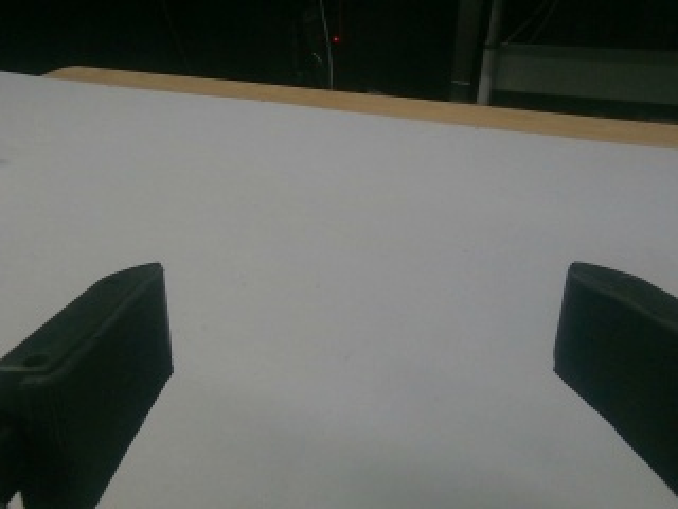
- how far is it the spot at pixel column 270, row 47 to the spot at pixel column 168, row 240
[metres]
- It's about 1.425 m.
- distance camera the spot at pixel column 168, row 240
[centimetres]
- The camera is 27.5 cm from the spot at pixel column 168, row 240.
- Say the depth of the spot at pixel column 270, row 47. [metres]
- About 1.520 m.
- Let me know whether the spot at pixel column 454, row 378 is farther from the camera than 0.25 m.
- No.
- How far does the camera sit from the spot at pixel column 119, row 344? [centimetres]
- Approximately 6.9 cm.
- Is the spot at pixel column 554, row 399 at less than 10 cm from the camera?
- No.
